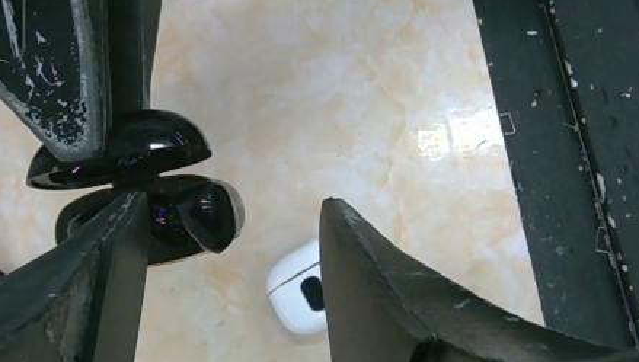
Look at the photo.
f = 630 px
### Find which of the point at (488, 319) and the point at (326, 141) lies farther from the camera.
The point at (326, 141)

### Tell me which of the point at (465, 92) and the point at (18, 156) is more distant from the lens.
The point at (18, 156)

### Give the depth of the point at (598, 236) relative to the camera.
Approx. 34.7 cm

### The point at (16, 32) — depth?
Approx. 15.7 cm

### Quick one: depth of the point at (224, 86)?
Approx. 42.4 cm

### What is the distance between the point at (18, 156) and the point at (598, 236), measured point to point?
Approx. 39.4 cm

